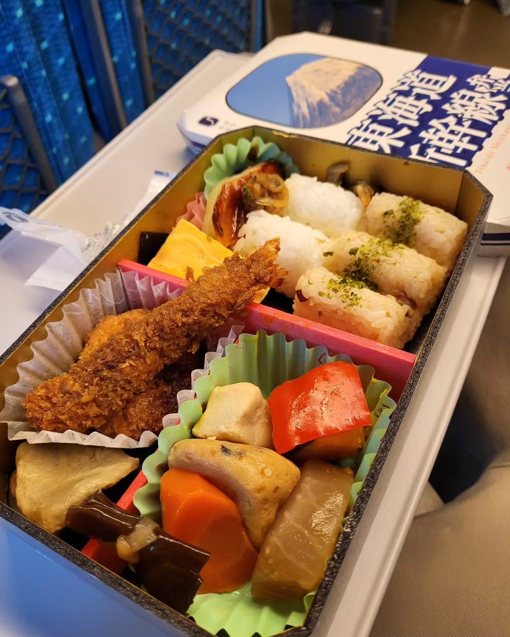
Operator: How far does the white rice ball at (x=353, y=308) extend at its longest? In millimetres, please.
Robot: About 50 mm
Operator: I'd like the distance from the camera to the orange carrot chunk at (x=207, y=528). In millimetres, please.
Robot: About 218 mm
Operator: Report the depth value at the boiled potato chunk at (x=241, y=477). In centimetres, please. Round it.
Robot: About 22 cm
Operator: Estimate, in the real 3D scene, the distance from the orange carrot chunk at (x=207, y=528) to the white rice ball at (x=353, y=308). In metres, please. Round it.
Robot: About 0.11 m
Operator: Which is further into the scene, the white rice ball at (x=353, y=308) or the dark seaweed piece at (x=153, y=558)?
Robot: The white rice ball
